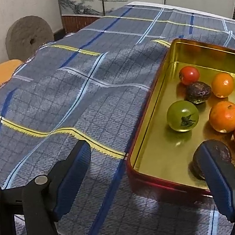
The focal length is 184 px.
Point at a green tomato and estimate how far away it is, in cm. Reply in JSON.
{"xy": [182, 115], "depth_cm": 19.5}
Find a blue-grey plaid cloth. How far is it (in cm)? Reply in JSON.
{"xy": [71, 95], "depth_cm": 25.5}
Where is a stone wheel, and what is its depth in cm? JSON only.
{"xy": [29, 37], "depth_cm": 124.9}
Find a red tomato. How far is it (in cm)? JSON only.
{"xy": [188, 75], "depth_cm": 25.8}
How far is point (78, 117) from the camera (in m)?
0.20
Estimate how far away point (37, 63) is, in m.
0.33
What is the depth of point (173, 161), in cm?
18.7
